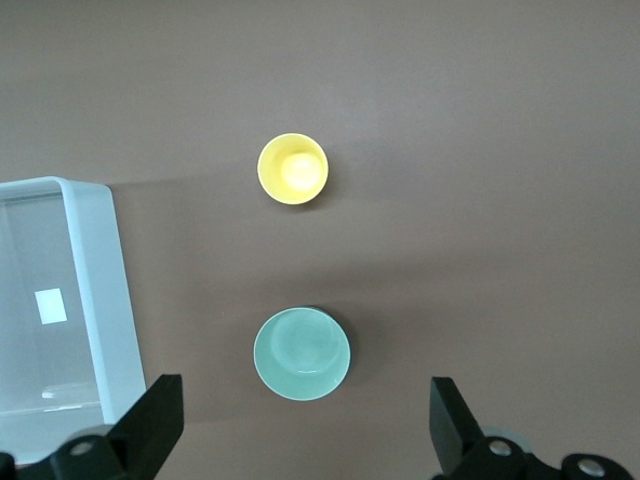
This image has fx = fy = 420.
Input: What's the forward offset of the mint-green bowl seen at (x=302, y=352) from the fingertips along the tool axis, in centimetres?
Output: For the fingertips to be even with the mint-green bowl seen at (x=302, y=352), the arm must advance 38.5 centimetres.
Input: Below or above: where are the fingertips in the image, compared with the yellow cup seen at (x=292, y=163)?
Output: In the image, the fingertips are below the yellow cup seen at (x=292, y=163).
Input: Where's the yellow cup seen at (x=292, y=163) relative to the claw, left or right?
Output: Compared with the jaws, the yellow cup seen at (x=292, y=163) is off to the left.
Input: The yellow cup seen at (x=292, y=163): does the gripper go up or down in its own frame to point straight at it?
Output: To aim directly at the yellow cup seen at (x=292, y=163), the end effector must shift, in its own frame, up.
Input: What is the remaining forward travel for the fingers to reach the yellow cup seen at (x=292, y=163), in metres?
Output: The yellow cup seen at (x=292, y=163) lies ahead of the gripper tips, along the gripper axis, by 0.378 metres.
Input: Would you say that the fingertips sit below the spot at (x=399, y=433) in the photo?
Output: No.
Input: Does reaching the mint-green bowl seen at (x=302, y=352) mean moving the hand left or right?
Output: To reach the mint-green bowl seen at (x=302, y=352), the hand has to go left.
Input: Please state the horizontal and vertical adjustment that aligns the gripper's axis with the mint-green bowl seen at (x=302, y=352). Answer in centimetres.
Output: The in-plane displacement from the gripper axis to the mint-green bowl seen at (x=302, y=352) amounts to 3.5 centimetres left and 14.3 centimetres down.
